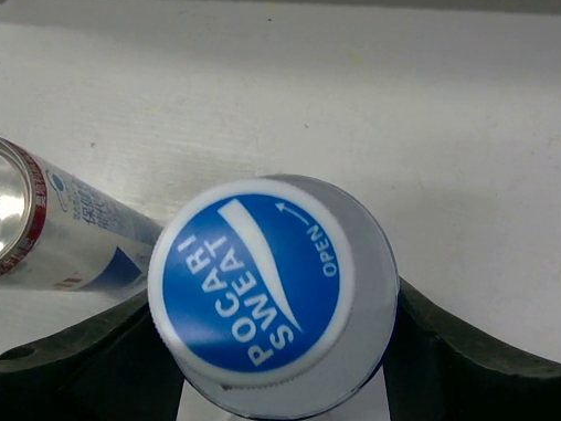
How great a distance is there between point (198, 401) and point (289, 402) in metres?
0.174

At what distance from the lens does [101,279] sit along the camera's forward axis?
0.696 ft

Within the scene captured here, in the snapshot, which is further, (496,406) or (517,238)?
(517,238)

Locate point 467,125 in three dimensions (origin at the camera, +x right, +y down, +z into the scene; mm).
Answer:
(124, -57, 283)

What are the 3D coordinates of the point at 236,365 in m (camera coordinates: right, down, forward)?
(-0.008, 0.030, 0.083)

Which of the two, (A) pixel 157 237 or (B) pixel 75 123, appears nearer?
(A) pixel 157 237

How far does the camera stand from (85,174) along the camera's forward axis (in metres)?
0.286

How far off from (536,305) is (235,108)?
22.8 centimetres

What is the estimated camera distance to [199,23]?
306 millimetres

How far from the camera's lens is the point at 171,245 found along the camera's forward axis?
9.4 centimetres

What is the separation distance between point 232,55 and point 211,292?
0.244 meters

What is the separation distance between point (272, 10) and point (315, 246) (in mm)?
262

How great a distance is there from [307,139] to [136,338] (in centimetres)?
21.0

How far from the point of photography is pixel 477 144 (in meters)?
0.281

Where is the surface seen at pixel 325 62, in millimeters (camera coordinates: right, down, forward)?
(30, -100, 296)

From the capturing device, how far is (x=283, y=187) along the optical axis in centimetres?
9.5

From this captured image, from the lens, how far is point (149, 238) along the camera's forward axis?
0.256 metres

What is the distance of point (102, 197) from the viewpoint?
0.669ft

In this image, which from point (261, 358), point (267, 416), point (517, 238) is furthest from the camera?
point (517, 238)

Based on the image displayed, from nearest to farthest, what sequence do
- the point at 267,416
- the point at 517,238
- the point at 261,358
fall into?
the point at 261,358 < the point at 267,416 < the point at 517,238

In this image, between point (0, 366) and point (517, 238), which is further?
point (517, 238)

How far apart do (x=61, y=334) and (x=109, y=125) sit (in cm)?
22.9

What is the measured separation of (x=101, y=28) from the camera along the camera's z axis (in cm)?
30.7
